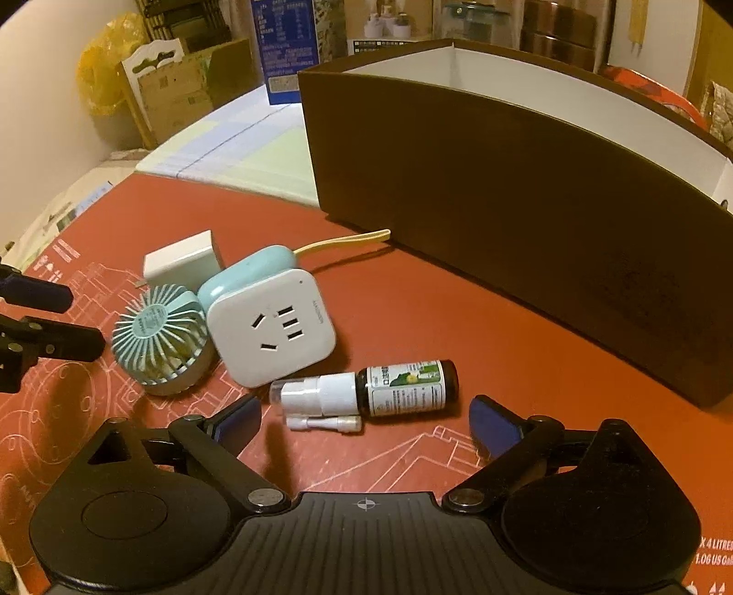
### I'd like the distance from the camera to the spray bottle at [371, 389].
15.2 cm from the camera.

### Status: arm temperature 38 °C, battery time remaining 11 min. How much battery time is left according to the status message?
11 min

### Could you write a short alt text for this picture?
A robot gripper reaches toward small items, including a little bottle and a handheld fan, on a reddish-orange surface beside a big brown box.

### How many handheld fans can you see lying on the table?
One

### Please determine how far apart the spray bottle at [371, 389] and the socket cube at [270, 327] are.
I get 5.5 cm.

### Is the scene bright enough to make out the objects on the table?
Yes, it's well lit

